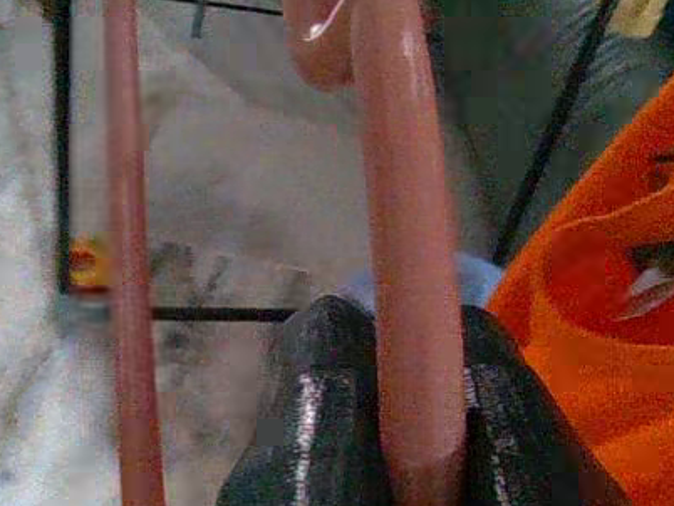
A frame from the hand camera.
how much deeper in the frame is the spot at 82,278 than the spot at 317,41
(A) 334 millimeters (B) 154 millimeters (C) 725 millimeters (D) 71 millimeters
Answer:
(C)
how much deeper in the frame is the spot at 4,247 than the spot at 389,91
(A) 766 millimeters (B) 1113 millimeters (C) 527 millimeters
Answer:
(A)
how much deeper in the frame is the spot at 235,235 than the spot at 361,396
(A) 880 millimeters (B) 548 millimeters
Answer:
(A)
